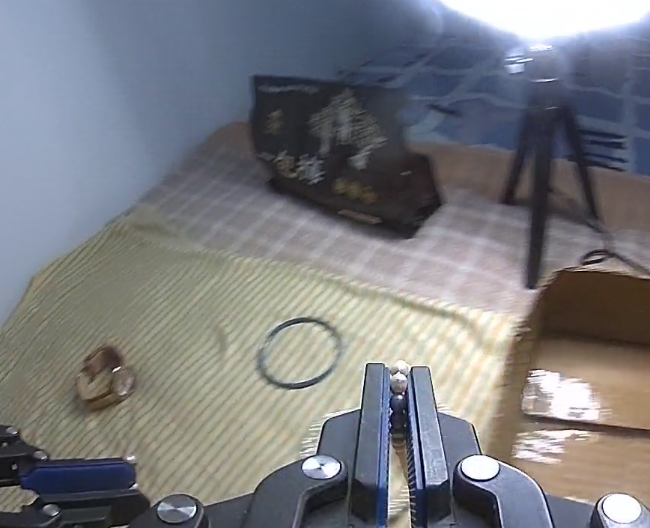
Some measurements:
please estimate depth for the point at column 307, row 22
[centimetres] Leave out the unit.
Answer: 83.6
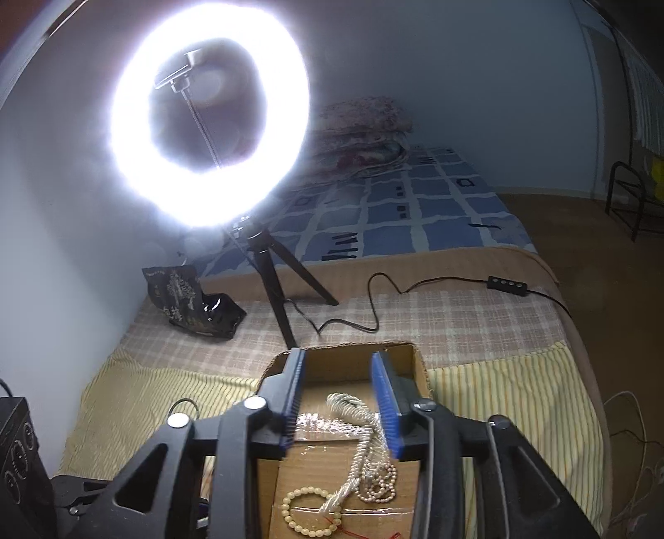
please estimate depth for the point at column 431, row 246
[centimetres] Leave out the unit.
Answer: 49.7
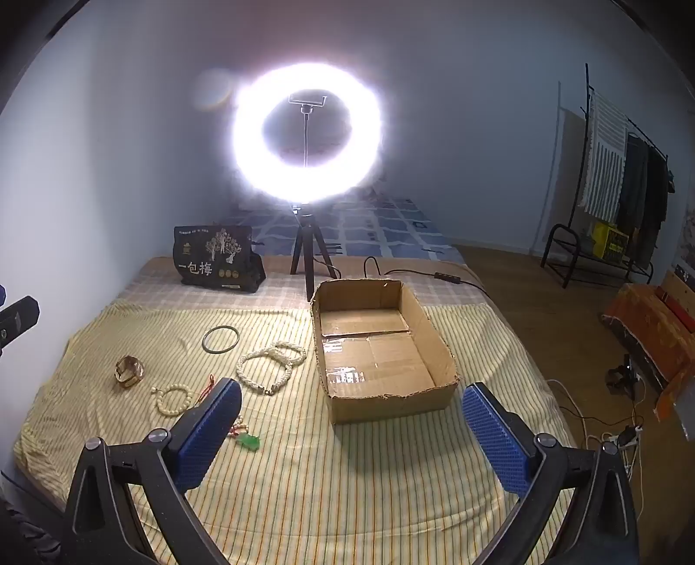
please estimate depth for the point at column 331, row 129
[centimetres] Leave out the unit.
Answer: 42.5
